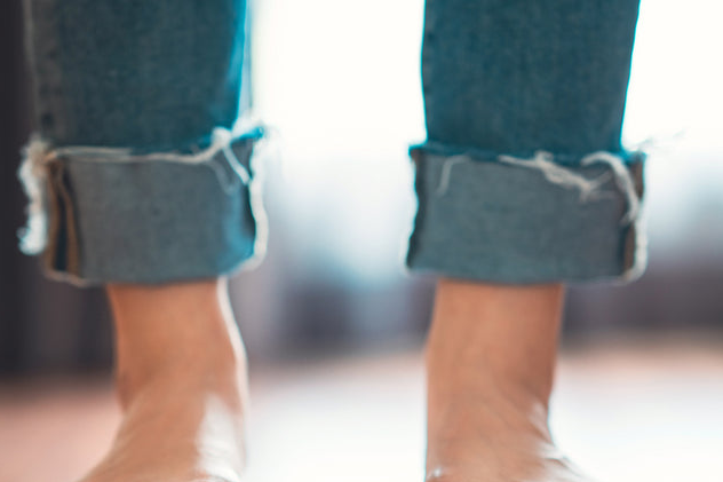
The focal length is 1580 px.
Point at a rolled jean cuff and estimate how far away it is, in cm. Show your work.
Pixel: (142, 210)
Edges: (30, 214), (257, 205)
Size in the image = √((257 - 30)² + (214 - 205)²) = 227 px
Actual size ≈ 12.1 cm
Depth = focal length · actual size / size in the image = 1580 · 12.1 / 227 = 84.2 cm
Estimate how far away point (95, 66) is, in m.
0.818
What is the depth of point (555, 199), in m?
0.812
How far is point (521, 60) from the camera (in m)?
0.791
